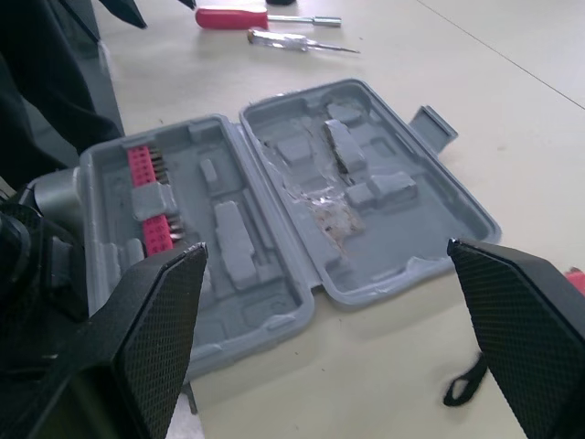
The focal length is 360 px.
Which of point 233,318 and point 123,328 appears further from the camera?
point 233,318

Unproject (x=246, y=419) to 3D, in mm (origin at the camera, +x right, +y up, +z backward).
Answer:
(-24, -100, -182)

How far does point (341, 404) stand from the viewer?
0.186 meters

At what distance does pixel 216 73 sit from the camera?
0.384m

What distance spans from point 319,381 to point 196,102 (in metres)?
0.279

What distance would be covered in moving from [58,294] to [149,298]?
9.39 inches

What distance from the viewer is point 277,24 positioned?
0.446 metres

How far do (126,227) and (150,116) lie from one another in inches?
5.33

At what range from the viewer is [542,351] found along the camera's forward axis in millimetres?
65

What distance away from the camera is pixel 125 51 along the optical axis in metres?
0.417

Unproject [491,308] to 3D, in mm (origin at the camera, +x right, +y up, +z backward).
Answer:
(45, -20, -82)

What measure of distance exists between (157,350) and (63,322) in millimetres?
241

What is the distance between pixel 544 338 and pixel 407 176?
20.5 cm

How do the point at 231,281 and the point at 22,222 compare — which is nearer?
the point at 231,281

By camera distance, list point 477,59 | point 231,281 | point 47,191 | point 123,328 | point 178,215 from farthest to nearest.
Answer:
point 477,59, point 47,191, point 178,215, point 231,281, point 123,328

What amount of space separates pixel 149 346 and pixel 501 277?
7.2cm

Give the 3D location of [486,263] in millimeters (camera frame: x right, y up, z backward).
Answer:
(44, -10, -82)

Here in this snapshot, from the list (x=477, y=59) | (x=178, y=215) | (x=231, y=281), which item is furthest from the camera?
(x=477, y=59)

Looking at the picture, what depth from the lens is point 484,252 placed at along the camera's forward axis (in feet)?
0.275

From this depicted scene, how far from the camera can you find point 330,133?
29.3cm

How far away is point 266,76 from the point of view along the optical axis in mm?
378

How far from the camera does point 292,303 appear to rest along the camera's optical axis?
0.213 meters

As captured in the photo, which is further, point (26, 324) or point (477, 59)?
point (477, 59)
